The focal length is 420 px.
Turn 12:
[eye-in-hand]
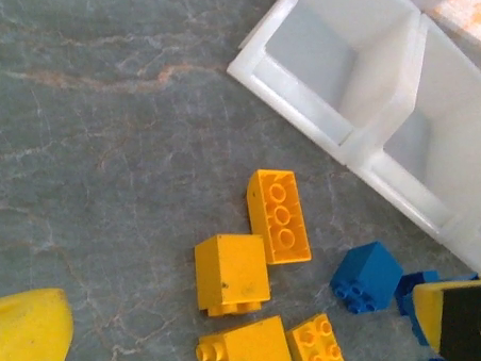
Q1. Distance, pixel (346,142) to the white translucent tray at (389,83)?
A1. 6.3 cm

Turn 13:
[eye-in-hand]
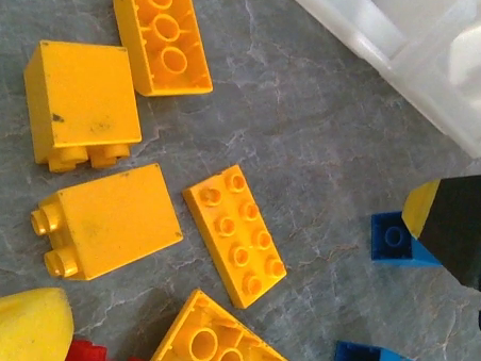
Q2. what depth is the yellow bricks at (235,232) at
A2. 20.7 cm

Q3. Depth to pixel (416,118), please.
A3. 34.5 cm

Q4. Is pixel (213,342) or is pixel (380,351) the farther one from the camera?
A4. pixel (380,351)

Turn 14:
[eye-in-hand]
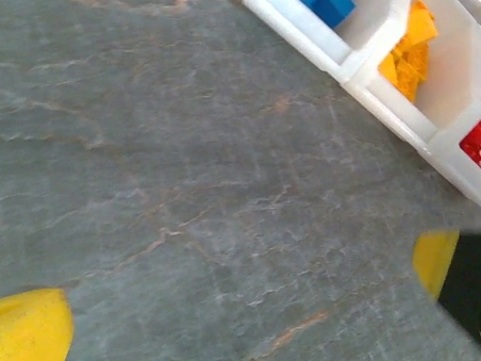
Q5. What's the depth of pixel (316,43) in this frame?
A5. 34.4 cm

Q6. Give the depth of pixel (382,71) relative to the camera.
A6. 38.7 cm

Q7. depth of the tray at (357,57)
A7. 34.8 cm

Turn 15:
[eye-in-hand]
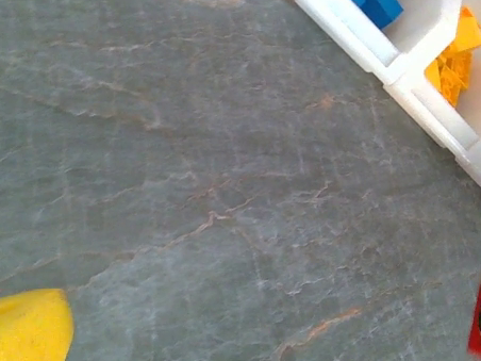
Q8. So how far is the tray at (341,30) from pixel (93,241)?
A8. 25.2 cm

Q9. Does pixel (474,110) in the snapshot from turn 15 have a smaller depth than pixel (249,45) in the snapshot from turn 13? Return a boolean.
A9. false

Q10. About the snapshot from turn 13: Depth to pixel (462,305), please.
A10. 33.4 cm

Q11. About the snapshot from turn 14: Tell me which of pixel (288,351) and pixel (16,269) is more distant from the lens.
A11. pixel (288,351)

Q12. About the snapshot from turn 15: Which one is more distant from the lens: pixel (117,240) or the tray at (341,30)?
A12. the tray at (341,30)

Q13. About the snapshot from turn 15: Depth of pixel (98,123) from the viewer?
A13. 24.2 cm

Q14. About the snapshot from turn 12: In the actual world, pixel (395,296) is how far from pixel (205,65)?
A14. 24.4 cm

